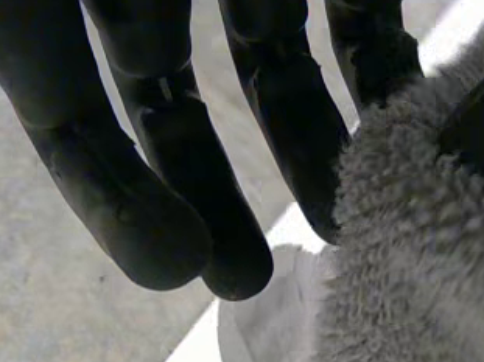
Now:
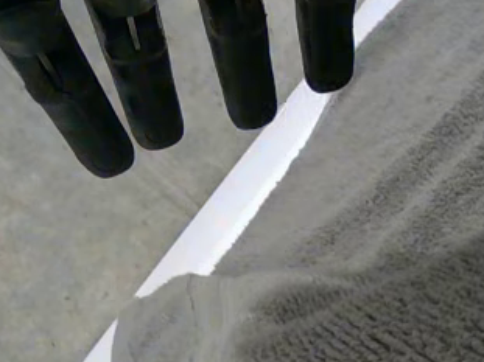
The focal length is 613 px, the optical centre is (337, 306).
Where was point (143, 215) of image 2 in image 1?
[252, 189]
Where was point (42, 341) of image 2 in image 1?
[153, 309]
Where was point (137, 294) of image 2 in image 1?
hidden
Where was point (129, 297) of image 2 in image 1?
hidden
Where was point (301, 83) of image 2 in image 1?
hidden
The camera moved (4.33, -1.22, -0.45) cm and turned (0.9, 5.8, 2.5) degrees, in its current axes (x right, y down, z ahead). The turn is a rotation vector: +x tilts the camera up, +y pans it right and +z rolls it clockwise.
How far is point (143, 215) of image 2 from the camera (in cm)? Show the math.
Same point in image 1: (252, 189)
Lens distortion: small
With the camera's turn undone = (252, 189) rotated by (-0.9, -5.8, -2.5) degrees = (183, 202)
Shift in x = 183 - 143 = 40 px
Pixels from centre = 183 - 337 = -154 px
Depth = (focal length · move right - pixels from centre · move ahead) / shift = (613 · 4.33 - (-154) · (-0.45)) / 40 = (2654.29 - 69.3) / 40 = 2584.99 / 40 = 64.6 cm
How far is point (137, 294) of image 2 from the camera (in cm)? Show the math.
Same point in image 1: hidden, so can't triangulate
Depth by eye ≈ 63.1 cm
